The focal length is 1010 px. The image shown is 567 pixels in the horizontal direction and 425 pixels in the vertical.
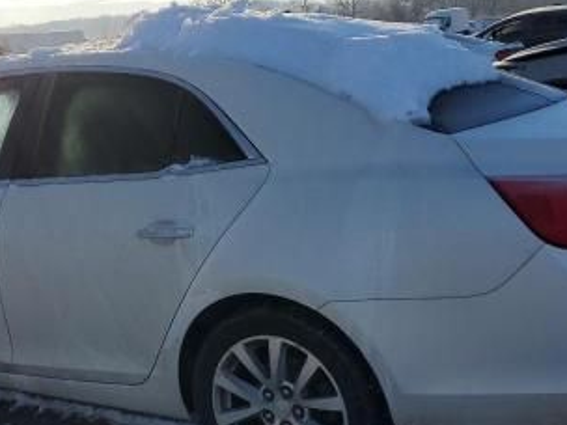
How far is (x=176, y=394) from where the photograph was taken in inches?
149

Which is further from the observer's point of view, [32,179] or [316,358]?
[32,179]

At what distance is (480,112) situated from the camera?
367cm

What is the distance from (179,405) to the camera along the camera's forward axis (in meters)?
3.80

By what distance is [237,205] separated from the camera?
11.5 feet

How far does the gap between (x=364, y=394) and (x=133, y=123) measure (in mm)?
1369

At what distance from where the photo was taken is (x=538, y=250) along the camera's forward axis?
3.06m

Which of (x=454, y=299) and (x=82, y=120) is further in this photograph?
(x=82, y=120)

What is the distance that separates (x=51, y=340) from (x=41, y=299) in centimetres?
18

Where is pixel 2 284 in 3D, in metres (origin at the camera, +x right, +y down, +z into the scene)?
(-1.15, 0.29, 4.10)

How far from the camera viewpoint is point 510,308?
10.2ft

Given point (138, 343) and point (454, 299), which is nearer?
point (454, 299)

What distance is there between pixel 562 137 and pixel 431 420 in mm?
995

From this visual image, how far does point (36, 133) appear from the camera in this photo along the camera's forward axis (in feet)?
13.5

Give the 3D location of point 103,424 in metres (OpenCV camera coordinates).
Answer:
(-0.82, 0.96, 4.51)

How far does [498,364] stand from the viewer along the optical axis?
3.15m

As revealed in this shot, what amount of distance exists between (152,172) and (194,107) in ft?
0.94

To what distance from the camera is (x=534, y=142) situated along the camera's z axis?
326 centimetres

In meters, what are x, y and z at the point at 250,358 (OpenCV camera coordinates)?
(-0.11, 0.52, 3.54)

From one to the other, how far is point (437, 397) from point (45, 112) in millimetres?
1980

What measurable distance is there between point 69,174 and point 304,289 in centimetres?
119
